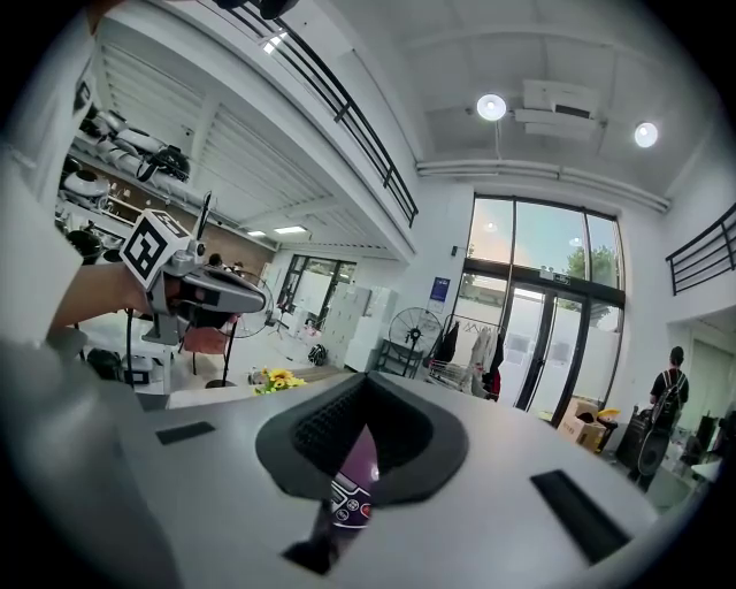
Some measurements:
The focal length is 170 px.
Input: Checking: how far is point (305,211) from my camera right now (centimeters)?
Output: Roughly 273 cm
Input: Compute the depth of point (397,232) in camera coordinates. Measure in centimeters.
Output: Roughly 296 cm
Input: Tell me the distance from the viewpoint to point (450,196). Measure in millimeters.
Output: Roughly 3562 mm
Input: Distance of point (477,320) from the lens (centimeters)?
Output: Roughly 285 cm
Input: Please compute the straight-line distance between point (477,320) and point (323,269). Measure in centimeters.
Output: Roughly 437 cm
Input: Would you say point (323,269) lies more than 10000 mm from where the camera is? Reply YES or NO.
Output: NO
